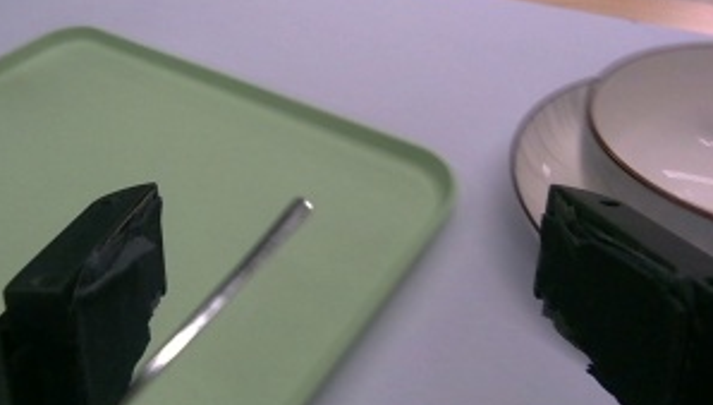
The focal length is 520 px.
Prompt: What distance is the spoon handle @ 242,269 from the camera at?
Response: Approximately 25.8 cm.

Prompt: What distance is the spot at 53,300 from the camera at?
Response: Approximately 6.1 cm.

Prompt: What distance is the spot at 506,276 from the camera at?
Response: Approximately 25.5 cm.

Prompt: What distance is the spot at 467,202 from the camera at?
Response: Approximately 28.7 cm.

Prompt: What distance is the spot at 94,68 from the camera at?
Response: Approximately 39.8 cm.

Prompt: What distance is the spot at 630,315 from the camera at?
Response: Approximately 7.7 cm.

